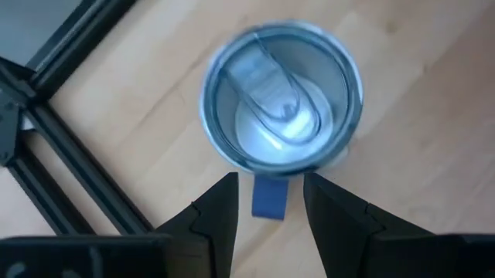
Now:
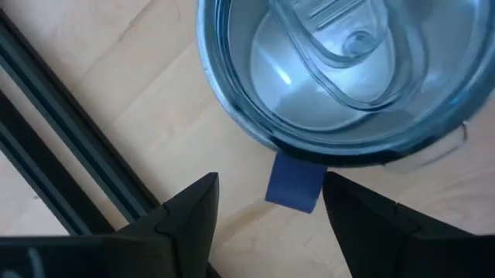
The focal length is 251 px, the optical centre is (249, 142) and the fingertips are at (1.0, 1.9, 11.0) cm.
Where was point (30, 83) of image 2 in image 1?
[73, 158]
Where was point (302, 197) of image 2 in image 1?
[275, 207]
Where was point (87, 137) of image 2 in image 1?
[112, 193]
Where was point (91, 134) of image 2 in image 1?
[115, 192]
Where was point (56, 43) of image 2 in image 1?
[96, 131]
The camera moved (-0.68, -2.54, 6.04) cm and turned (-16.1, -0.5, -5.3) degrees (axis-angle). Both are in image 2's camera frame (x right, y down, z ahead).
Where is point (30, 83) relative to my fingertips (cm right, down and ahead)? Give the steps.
Same point in image 1: (73, 158)
Lens distortion: small
Without the rotation = (73, 158) rotated by (16.1, 0.5, 5.3) degrees = (73, 70)
Disparity in x = 73 - 30 = 43 px
Pixels from centre = 73 - 249 = -176 px
Depth = (focal length * move right - pixels from centre * move ahead) / disparity = (251 * (-0.68) - (-176) * 6.04) / 43 = (-170.68 - (-1063.04)) / 43 = 892.36 / 43 = 20.8 cm
Right of the camera: about -18.4 cm
Down from the camera: about -4.9 cm
Offset = (right, down, depth) - fingertips = (-18.4, -4.9, 20.8) - (1.0, 1.9, 11.0) = (-19.4, -6.8, 9.8) cm
Is that point where the fingertips would close? no
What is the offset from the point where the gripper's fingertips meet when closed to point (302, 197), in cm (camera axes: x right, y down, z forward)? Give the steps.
Same point in image 1: (275, 207)
Lens distortion: small
Without the rotation = (275, 207) rotated by (16.1, 0.5, 5.3) degrees = (274, 137)
Disparity in y = 137 - 197 = -60 px
Pixels from centre = 137 - 142 = -5 px
Depth = (focal length * move down - pixels from centre * move ahead) / disparity = (251 * (-2.54) - (-5) * 6.04) / (-60) = (-637.54 - (-30.2)) / (-60) = -607.34 / (-60) = 10.1 cm
Right of the camera = (x - centre x) * depth / focal length = (302 - 249) * 10.1 / 251 = 2.1 cm
Down from the camera = (y - centre y) * depth / focal length = (197 - 142) * 10.1 / 251 = 2.2 cm
Offset = (right, down, depth) - fingertips = (2.1, 2.2, 10.1) - (1.0, 1.9, 11.0) = (1.1, 0.3, -0.9) cm
Is that point where the fingertips would close? yes
